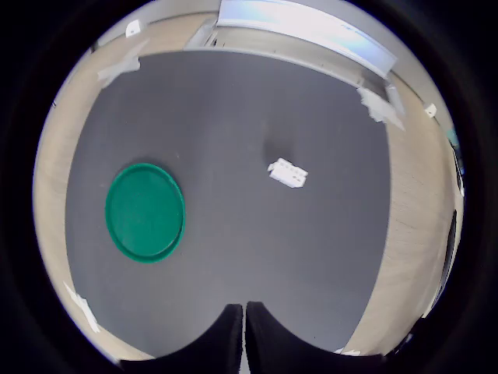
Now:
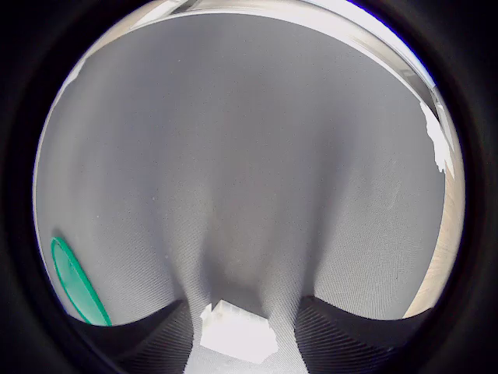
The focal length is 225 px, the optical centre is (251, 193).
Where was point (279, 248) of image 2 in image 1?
[293, 142]
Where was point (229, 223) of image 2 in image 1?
[274, 133]
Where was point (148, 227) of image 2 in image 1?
[239, 136]
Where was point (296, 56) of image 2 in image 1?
[289, 77]
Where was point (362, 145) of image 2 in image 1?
[319, 108]
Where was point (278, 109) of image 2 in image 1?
[285, 97]
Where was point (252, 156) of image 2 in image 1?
[279, 112]
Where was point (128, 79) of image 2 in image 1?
[214, 80]
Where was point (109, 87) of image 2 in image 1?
[200, 81]
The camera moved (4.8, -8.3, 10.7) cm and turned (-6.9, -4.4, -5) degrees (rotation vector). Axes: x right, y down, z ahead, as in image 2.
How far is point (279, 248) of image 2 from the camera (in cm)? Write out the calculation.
Match in image 1: (293, 142)
Lens distortion: small
Corrected for the turn = (293, 142) rotated by (6.9, 4.4, 5) degrees = (319, 116)
Disparity in y = 116 - 248 = -132 px
Pixels from centre = 116 - 193 = -77 px
Depth = (focal length * move down - pixels from centre * move ahead) / disparity = (225 * (-8.3) - (-77) * 10.7) / (-132) = (-1867.5 - (-823.9)) / (-132) = -1043.6 / (-132) = 7.9 cm
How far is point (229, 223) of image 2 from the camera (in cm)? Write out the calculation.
Match in image 1: (274, 133)
Lens distortion: small
Corrected for the turn = (274, 133) rotated by (6.9, 4.4, 5) degrees = (300, 105)
Disparity in y = 105 - 223 = -118 px
Pixels from centre = 105 - 193 = -88 px
Depth = (focal length * move down - pixels from centre * move ahead) / disparity = (225 * (-8.3) - (-88) * 10.7) / (-118) = (-1867.5 - (-941.6)) / (-118) = -925.9 / (-118) = 7.8 cm
